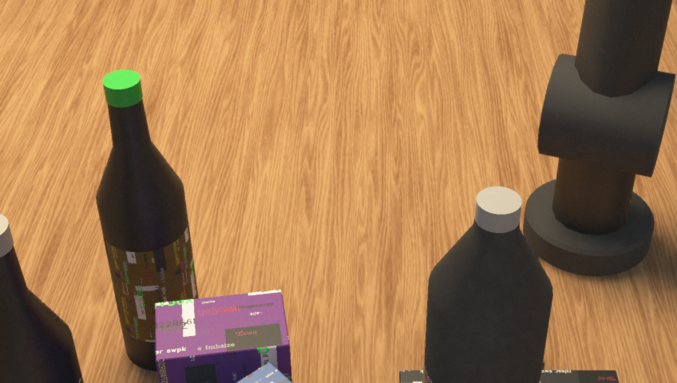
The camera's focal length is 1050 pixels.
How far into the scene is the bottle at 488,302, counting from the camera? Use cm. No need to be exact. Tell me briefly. Approximately 70 cm.
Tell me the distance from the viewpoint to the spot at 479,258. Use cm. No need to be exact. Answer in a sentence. Its depth is about 70 cm.
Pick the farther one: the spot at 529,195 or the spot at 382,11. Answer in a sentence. The spot at 382,11 sits farther back.
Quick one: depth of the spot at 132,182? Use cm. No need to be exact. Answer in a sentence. The depth is 87 cm.
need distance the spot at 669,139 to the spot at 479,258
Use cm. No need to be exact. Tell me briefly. 67 cm
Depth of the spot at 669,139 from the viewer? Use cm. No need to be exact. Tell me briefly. Around 129 cm.
